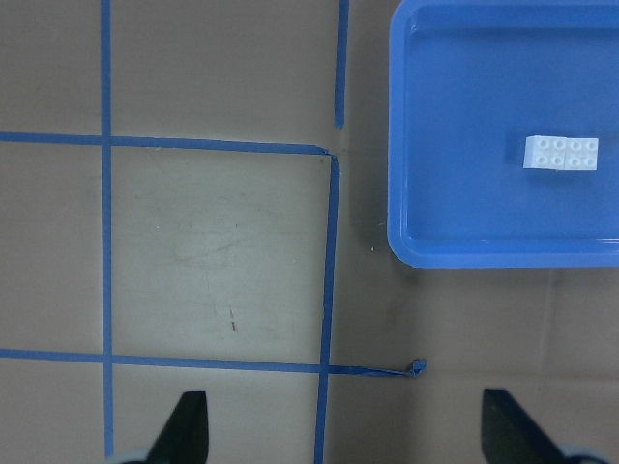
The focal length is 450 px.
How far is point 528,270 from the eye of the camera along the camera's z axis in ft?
1.59

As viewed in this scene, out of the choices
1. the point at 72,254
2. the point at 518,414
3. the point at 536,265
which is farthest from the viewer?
the point at 72,254

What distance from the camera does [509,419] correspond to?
0.12 meters

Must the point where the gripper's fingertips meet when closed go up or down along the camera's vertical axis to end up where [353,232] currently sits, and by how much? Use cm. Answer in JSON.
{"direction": "up", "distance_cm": 5.9}

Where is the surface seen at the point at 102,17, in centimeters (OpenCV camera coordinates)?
(-21.3, -22.0, 45.4)

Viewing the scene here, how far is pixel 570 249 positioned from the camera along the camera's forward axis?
0.46m

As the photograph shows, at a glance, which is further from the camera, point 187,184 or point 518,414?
point 187,184

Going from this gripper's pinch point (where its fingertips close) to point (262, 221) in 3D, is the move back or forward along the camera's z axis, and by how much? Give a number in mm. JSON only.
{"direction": "forward", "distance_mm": 319}

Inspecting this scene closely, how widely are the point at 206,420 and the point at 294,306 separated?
34.7cm

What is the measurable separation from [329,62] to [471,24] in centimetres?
14.7

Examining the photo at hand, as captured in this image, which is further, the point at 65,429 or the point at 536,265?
the point at 65,429

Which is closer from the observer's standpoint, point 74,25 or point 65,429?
point 74,25

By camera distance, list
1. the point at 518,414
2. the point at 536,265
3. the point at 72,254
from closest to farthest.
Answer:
the point at 518,414, the point at 536,265, the point at 72,254

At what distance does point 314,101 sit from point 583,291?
0.35 meters

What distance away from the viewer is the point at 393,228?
448 millimetres

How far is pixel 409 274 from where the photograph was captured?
486 mm

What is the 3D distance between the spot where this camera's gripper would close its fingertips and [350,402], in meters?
0.37

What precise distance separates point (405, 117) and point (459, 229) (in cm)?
13.2

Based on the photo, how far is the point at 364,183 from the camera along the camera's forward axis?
47.4 centimetres

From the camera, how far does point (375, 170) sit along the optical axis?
472 millimetres

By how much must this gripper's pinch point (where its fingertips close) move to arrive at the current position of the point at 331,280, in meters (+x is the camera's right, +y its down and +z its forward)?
(0.008, -0.006, 0.327)

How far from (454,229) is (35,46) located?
1.556 feet

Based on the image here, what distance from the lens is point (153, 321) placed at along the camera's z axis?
49.3 cm

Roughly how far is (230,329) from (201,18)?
0.33 metres

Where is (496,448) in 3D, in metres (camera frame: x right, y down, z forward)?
(0.055, 0.064, 0.134)

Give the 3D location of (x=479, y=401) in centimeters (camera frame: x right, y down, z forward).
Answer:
(18.8, 18.9, 50.3)

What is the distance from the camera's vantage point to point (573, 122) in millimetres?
464
